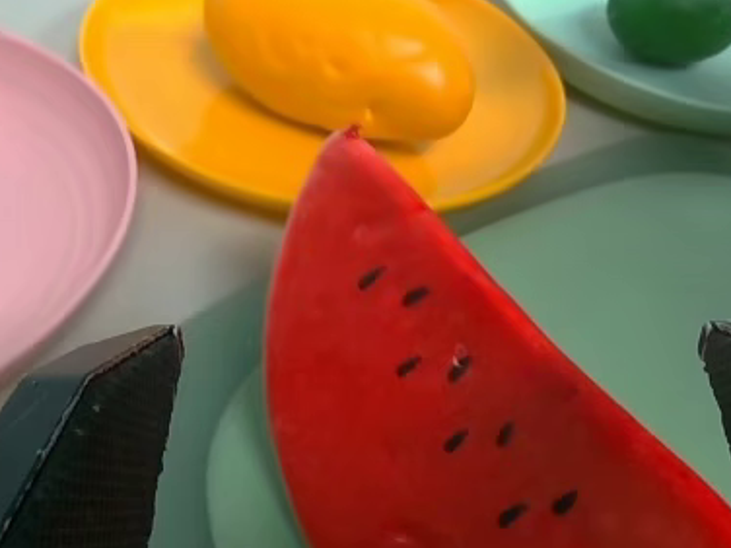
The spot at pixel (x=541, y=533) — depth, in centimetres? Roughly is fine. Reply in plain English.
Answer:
The camera sees the spot at pixel (x=541, y=533) at a depth of 13 cm.
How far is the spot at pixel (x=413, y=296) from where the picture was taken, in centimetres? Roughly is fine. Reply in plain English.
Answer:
The depth of the spot at pixel (x=413, y=296) is 16 cm.
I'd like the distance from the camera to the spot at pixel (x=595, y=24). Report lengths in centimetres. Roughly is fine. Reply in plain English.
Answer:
In this image, the depth of the spot at pixel (x=595, y=24) is roughly 39 cm.
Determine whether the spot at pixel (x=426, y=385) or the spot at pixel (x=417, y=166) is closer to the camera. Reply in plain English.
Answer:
In this photo, of the spot at pixel (x=426, y=385) and the spot at pixel (x=417, y=166), the one closer to the camera is the spot at pixel (x=426, y=385).
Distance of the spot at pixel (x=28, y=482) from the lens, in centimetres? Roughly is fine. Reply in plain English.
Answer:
Along the camera's viewing axis, the spot at pixel (x=28, y=482) is 6 cm out.
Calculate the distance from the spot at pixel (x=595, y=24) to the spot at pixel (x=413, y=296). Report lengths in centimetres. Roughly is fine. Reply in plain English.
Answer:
The direct distance between the spot at pixel (x=595, y=24) and the spot at pixel (x=413, y=296) works out to 29 cm.
